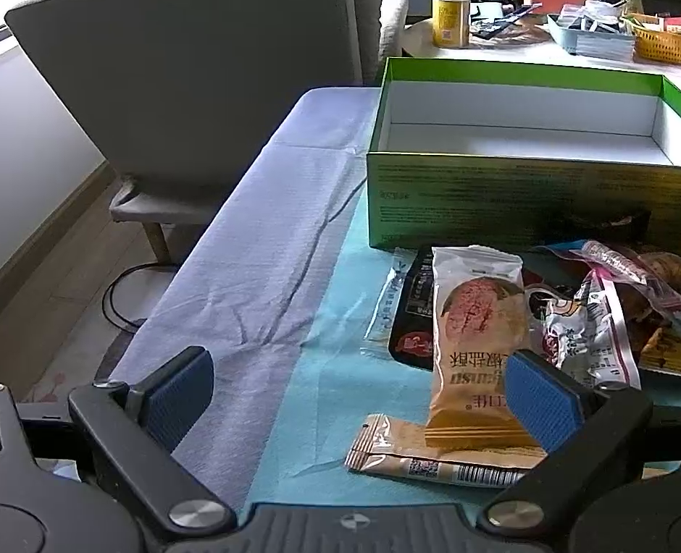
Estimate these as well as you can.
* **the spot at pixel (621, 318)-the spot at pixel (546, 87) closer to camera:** the spot at pixel (621, 318)
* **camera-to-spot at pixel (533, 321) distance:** 26.0 cm
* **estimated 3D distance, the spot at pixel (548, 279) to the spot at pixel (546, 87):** 25.9 cm
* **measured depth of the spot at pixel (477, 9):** 116.6 cm
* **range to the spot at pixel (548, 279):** 28.3 cm
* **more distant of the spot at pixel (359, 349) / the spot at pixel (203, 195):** the spot at pixel (203, 195)
